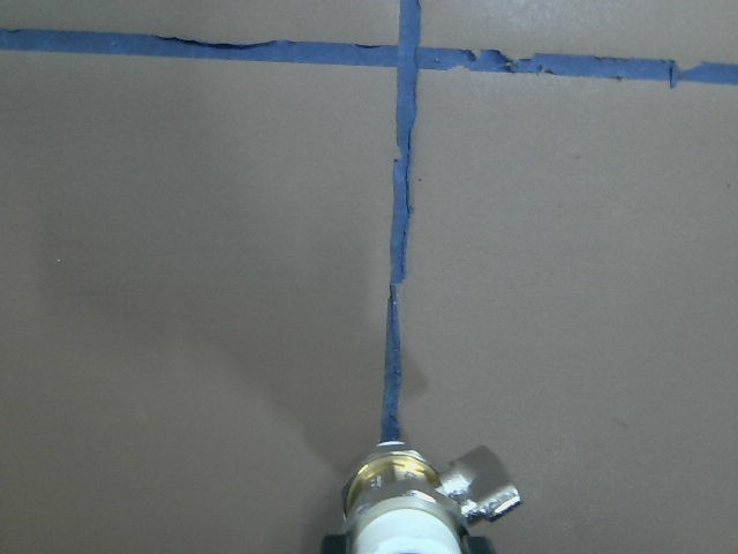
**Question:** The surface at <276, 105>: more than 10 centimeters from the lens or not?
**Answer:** Yep

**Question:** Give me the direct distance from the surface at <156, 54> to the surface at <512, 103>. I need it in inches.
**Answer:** ~6.5 inches

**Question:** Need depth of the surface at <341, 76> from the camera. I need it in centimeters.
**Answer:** ~24.7 centimeters

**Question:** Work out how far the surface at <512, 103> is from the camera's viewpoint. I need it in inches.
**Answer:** ~9.8 inches

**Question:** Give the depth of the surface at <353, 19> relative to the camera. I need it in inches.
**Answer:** ~9.7 inches

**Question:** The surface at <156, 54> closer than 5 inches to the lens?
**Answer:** Nope

